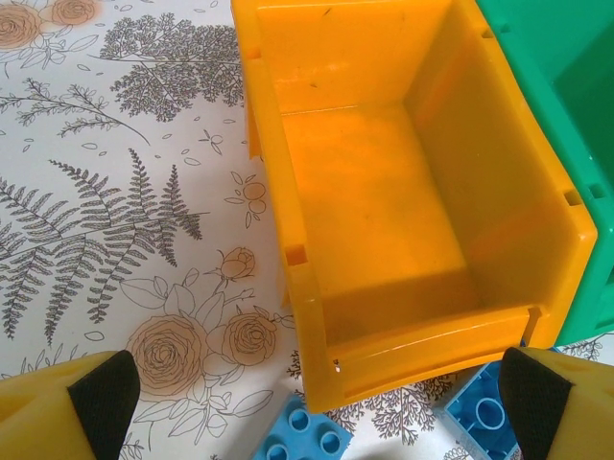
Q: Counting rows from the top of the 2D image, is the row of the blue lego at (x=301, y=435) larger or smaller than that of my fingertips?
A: The row number is larger for the blue lego at (x=301, y=435).
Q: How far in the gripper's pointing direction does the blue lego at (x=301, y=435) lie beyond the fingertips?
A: 37 mm forward.
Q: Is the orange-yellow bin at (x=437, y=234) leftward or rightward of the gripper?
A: The orange-yellow bin at (x=437, y=234)? right.
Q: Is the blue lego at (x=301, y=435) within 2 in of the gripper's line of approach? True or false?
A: False
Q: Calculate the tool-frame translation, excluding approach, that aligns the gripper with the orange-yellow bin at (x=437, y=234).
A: The gripper should go 73 mm right and 27 mm down.
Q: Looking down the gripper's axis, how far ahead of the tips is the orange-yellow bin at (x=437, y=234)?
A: 129 mm along the approach axis.
